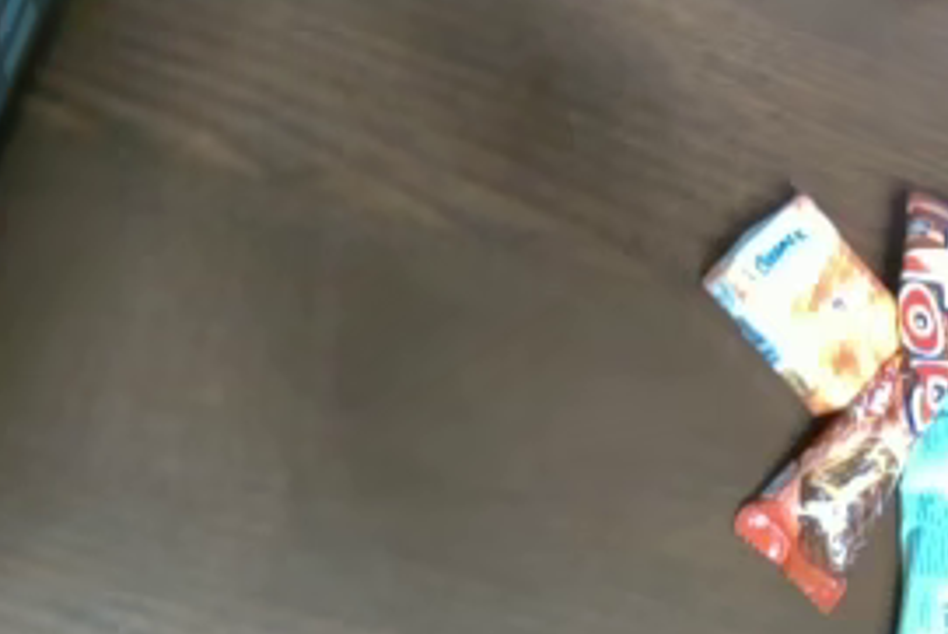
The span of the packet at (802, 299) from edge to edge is 54 millimeters.
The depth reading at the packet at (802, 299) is 458 millimeters.
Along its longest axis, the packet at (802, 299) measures 77 millimeters.
